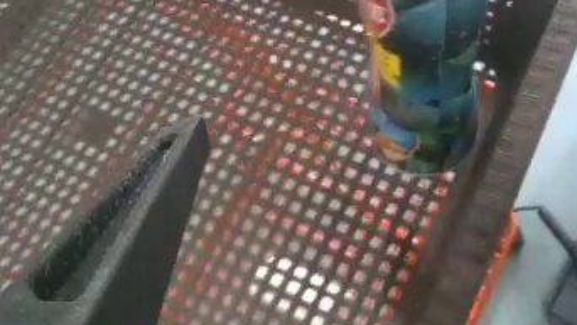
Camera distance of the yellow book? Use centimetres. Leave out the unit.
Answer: Yellow book not found.
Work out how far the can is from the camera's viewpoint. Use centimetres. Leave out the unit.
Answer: 16.9
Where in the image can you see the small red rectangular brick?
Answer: No small red rectangular brick in view.
